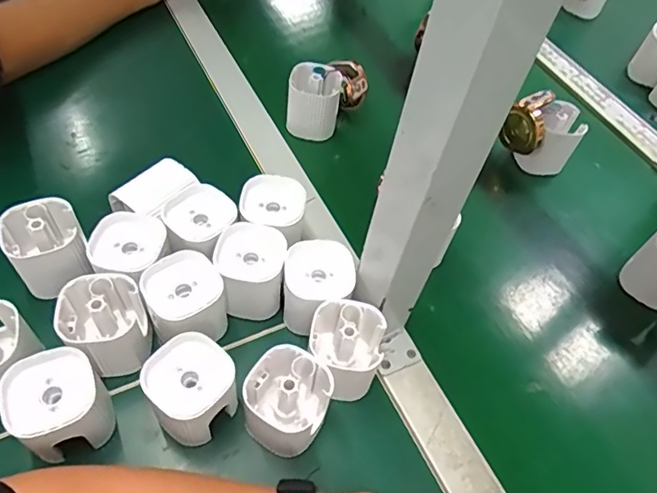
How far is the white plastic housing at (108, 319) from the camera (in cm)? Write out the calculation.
Opposite edges: (104, 273), (104, 378)
Physical size: about 7.8 cm
Apparent size = 378 - 273 = 105 px
Focal length: about 530 px
Distance = focal length * physical size / apparent size = 530 * 7.8 / 105 = 39.4 cm
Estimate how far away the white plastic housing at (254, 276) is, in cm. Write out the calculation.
Opposite edges: (249, 222), (249, 320)
Physical size: about 8.0 cm
Apparent size = 320 - 222 = 98 px
Distance = focal length * physical size / apparent size = 530 * 8.0 / 98 = 43.3 cm
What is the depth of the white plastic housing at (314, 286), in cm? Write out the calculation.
Opposite edges: (306, 240), (306, 336)
Physical size: about 7.7 cm
Apparent size = 336 - 240 = 96 px
Distance = focal length * physical size / apparent size = 530 * 7.7 / 96 = 42.5 cm
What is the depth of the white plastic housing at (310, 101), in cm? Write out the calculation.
Opposite edges: (314, 62), (314, 141)
Physical size: about 8.6 cm
Apparent size = 141 - 62 = 79 px
Distance = focal length * physical size / apparent size = 530 * 8.6 / 79 = 57.7 cm
